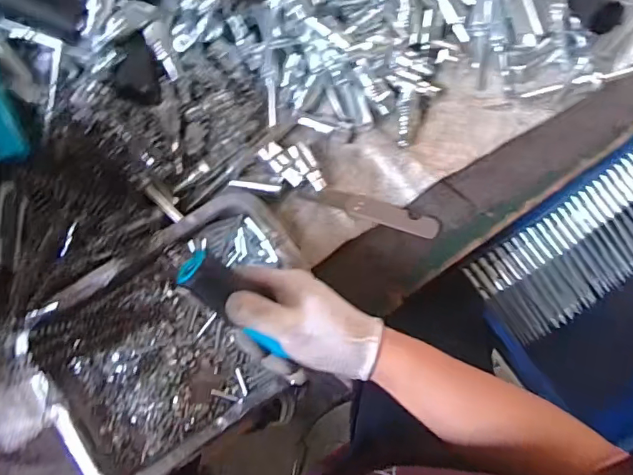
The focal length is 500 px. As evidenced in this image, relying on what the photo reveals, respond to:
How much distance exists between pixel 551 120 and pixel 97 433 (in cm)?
51.6

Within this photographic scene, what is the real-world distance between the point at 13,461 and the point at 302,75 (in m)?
0.462

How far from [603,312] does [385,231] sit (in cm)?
55.9

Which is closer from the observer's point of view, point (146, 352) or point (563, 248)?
point (146, 352)

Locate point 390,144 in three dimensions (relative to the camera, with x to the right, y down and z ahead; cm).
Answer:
(7.2, -9.0, 49.2)

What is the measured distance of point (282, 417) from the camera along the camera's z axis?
0.949 m

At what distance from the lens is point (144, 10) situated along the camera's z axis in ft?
1.526

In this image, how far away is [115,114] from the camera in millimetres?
460

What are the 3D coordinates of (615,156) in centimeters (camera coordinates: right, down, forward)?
(40.6, -10.9, 68.3)

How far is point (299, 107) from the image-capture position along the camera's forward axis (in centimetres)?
50.1

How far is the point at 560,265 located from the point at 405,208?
0.313m

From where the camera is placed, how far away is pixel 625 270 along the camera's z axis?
2.214ft

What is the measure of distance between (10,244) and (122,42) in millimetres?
212

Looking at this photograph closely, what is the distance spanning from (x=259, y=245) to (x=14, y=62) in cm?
27.7

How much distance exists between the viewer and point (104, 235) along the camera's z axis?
1.541ft

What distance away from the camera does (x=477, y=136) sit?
1.630ft

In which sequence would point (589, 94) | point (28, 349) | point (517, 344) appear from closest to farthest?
point (28, 349) < point (589, 94) < point (517, 344)

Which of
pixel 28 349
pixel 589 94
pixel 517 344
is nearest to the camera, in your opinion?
pixel 28 349

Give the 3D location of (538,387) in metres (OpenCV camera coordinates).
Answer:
(0.270, 0.182, 0.602)

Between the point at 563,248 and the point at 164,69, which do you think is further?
the point at 563,248

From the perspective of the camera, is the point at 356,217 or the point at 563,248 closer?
the point at 356,217

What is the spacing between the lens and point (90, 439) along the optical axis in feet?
1.457

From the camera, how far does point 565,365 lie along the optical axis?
85.3cm
